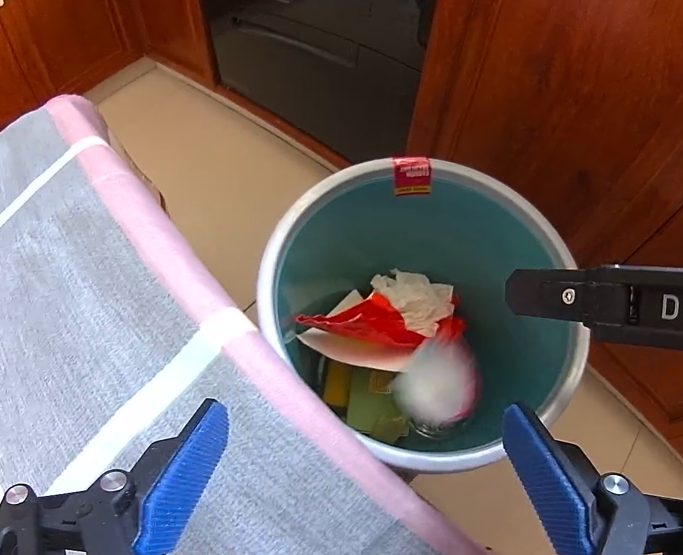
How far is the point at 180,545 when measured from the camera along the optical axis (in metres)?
0.118

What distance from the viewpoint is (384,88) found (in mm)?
532

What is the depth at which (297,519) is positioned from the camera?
12.7 cm

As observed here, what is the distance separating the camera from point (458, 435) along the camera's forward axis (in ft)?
1.014

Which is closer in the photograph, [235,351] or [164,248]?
[235,351]

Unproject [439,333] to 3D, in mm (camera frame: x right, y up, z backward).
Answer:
(99, -56, -373)

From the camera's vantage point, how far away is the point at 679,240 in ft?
1.028

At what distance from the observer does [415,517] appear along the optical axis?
5.04 inches

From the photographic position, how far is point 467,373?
36.2 centimetres

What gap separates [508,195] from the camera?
28.1 cm

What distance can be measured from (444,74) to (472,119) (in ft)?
0.234

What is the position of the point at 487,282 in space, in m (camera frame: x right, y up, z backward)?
(0.145, -0.003, -0.358)

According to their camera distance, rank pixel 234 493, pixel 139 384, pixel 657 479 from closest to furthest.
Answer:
pixel 234 493
pixel 139 384
pixel 657 479

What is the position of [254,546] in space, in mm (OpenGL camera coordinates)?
(-37, -105, -120)

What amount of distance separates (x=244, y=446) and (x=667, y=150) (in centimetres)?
45.3

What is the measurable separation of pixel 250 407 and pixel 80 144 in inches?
9.87

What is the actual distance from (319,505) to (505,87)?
459 mm

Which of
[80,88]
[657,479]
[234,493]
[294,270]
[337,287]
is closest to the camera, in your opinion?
[234,493]

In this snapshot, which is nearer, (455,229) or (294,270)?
(294,270)

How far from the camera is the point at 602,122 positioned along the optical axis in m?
0.318

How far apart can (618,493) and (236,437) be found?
0.137 meters

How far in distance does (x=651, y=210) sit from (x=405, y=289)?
0.316 meters
